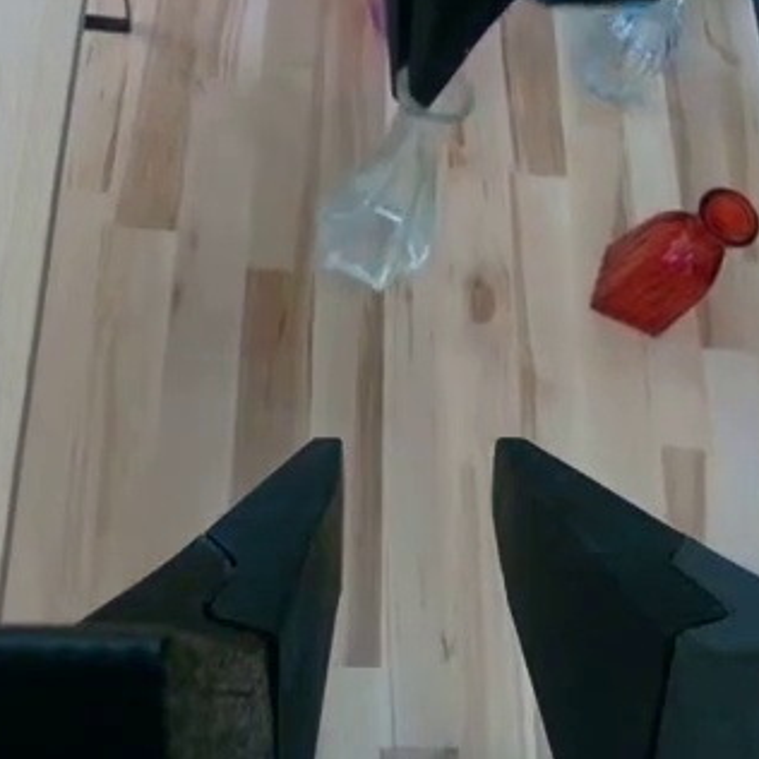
Ignore everything else; how wide is the red vase at (659,267) (centimetres)? 5.8 cm
how far away is the red vase at (659,267) from the camera in this shot
(in centimetres) 47.6 cm
Can you estimate how long the red vase at (659,267) is (centimetres)? 11.3 cm
